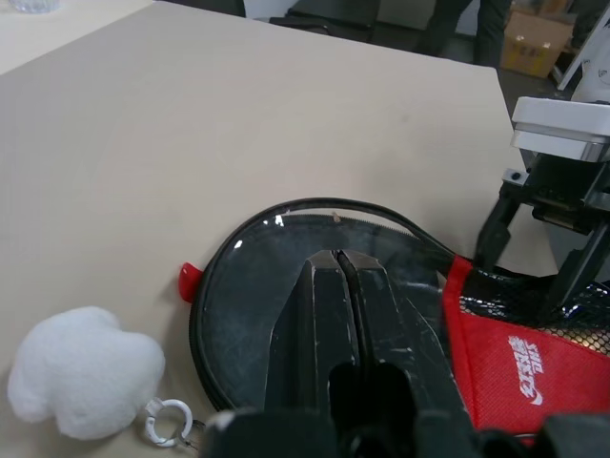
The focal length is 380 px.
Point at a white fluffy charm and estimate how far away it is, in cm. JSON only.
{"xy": [84, 373], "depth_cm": 15.7}
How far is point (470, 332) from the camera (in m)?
0.216
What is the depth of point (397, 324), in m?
0.066
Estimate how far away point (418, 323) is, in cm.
6.8
